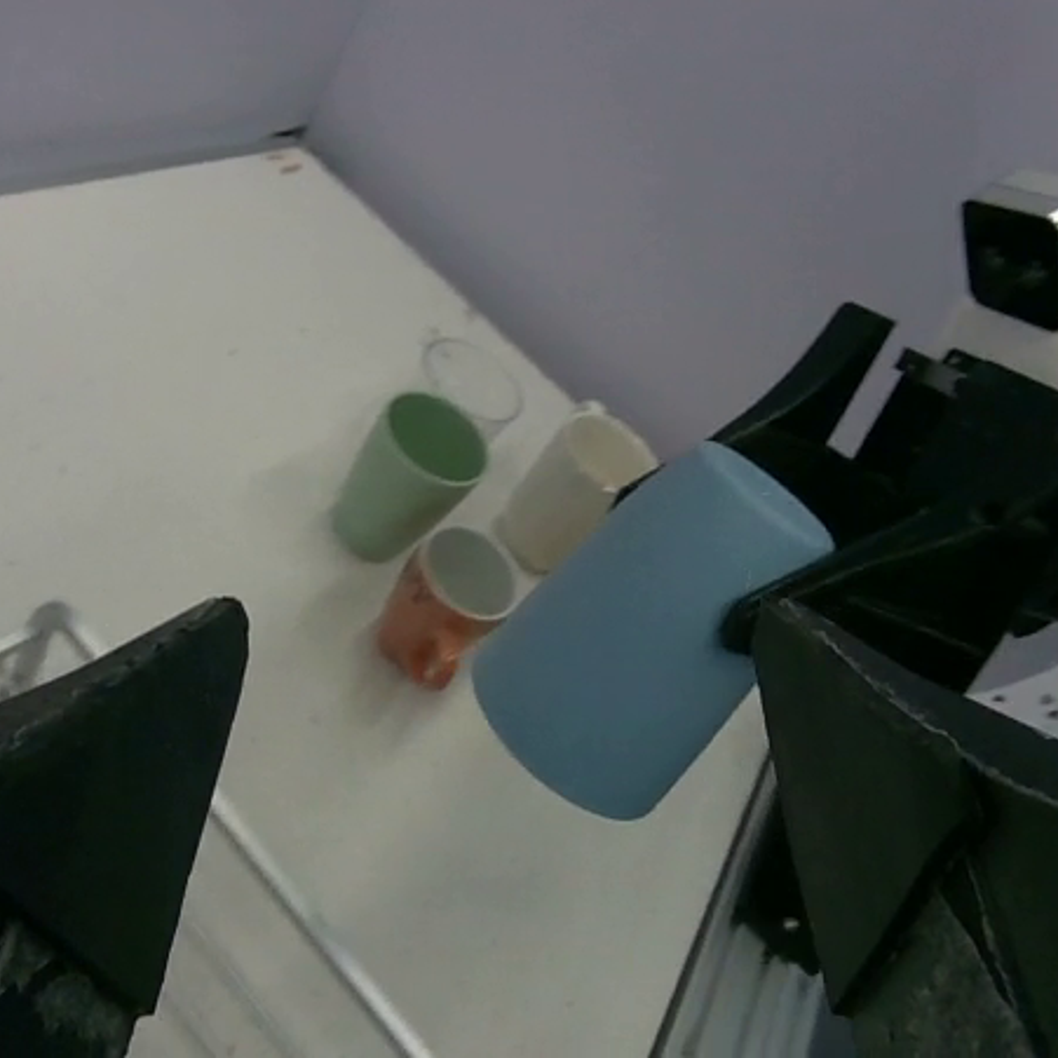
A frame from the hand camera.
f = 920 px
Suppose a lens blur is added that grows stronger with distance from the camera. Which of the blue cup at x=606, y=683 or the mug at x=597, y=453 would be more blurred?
the mug
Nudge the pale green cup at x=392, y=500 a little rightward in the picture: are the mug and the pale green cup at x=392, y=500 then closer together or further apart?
closer together
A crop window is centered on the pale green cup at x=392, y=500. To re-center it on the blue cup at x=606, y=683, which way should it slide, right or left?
right
